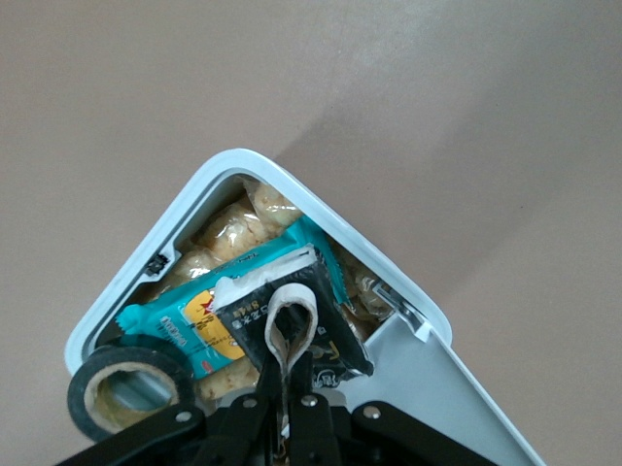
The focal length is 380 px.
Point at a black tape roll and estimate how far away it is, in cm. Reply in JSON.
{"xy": [134, 376], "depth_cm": 19.8}
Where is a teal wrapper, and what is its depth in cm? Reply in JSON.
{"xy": [160, 317], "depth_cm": 19.0}
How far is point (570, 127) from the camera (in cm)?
27.8
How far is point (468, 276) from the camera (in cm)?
29.7
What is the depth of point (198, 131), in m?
0.288
